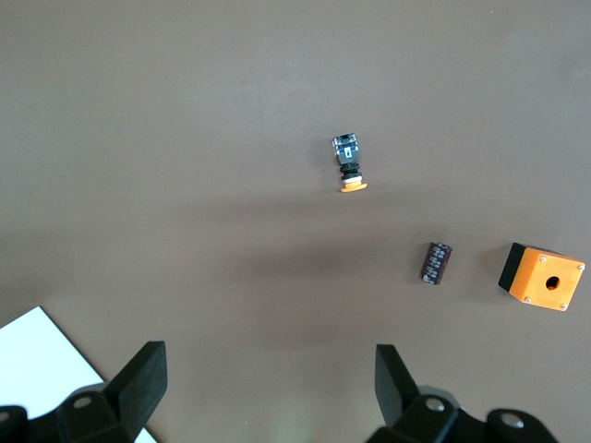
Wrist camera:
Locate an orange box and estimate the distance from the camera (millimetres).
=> [543, 276], 514 mm
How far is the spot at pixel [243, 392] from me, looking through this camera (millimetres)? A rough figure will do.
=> 625 mm.
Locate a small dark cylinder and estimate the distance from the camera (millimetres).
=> [437, 263], 545 mm
